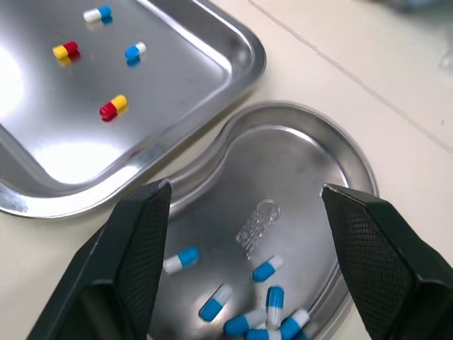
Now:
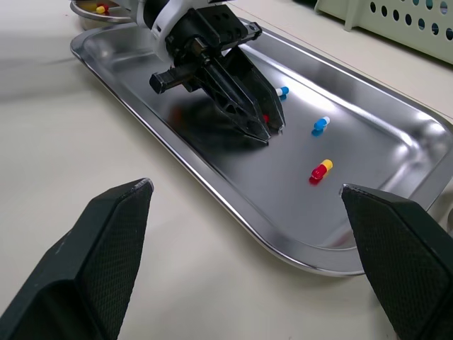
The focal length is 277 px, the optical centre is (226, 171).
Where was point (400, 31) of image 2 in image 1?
out of view
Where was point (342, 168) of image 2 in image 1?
[142, 101]
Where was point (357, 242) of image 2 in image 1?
on the gripper
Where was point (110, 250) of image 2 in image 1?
on the gripper
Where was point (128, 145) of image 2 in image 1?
out of view
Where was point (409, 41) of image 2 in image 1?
out of view
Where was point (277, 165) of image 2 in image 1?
[68, 104]
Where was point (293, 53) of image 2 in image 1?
out of view
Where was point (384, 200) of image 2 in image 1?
on the gripper
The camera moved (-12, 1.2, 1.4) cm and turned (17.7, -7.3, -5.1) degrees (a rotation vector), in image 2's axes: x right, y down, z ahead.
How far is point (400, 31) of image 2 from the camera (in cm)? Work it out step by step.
Match in image 1: out of view, so can't triangulate
Depth: about 40.4 cm
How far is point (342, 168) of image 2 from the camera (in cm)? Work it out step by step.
Match in image 1: (142, 101)
Lens distortion: small
Corrected for the turn = (142, 101) rotated by (-17.7, 7.3, 5.1) degrees = (184, 184)
Parallax in x = 184 - 342 = -158 px
Pixels from centre = 184 - 226 = -42 px
Depth = (focal length * move right - pixels from centre * move ahead) / parallax = (277 * (-12) - (-42) * 1.4) / (-158) = (-3324 - (-58.8)) / (-158) = -3265.2 / (-158) = 20.7 cm
